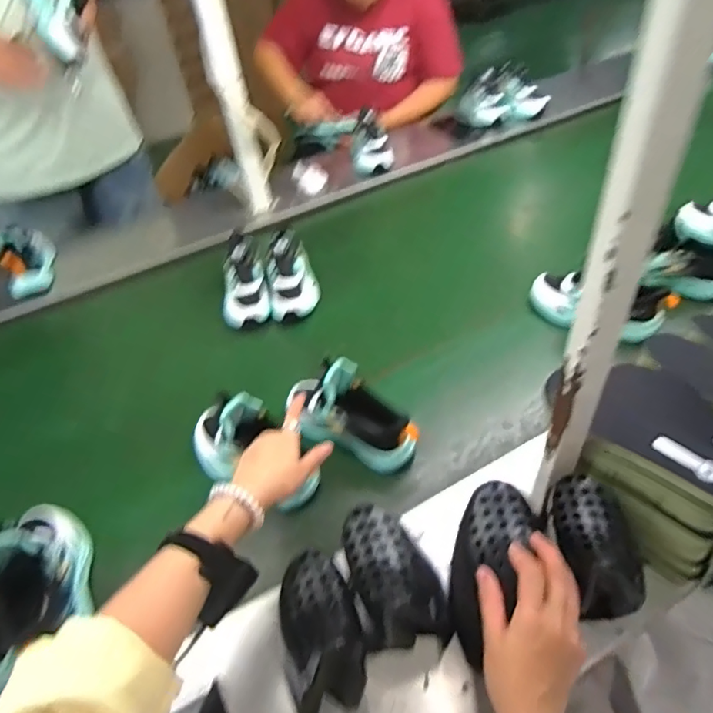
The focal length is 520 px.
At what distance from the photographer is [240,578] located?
0.517 metres

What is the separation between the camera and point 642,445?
21.41 inches

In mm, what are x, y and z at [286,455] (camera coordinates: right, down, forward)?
(-77, 110, 581)

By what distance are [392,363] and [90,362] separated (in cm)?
53.1

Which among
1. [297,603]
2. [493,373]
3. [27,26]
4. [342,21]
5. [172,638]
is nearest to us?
[172,638]

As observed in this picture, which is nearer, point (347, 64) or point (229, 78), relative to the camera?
point (229, 78)

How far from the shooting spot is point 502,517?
1.675 ft

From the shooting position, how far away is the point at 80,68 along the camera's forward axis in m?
1.069

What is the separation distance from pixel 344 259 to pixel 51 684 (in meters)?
0.868

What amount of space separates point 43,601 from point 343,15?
1581 mm

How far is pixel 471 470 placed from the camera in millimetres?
726

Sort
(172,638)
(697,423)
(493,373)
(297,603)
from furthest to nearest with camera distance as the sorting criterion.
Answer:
(493,373) > (697,423) > (297,603) > (172,638)

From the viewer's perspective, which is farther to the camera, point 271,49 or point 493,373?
point 271,49

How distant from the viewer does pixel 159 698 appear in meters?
0.403

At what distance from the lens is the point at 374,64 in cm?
153.2

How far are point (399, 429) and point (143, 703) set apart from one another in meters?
0.402

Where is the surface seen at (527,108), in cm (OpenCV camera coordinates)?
(46.1, -66.9, 141.6)

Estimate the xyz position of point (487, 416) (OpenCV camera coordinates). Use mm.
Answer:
(199, 90, 792)

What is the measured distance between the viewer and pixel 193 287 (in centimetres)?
101.3

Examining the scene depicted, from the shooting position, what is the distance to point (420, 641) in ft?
1.850

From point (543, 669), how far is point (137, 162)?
138.9 cm

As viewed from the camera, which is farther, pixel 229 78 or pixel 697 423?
pixel 229 78

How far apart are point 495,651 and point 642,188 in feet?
1.235
